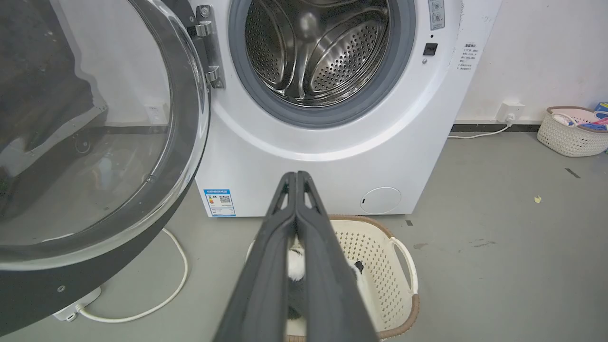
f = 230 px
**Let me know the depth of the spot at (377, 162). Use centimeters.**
That's 56.7 cm.

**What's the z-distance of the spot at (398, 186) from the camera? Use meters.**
Roughly 0.621 m.

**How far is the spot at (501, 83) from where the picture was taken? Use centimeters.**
About 100.2 cm from the camera.

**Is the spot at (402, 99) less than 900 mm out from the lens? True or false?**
true

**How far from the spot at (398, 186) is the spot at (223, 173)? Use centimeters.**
I'd say 45.6 cm.

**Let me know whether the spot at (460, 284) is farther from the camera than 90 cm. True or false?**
false

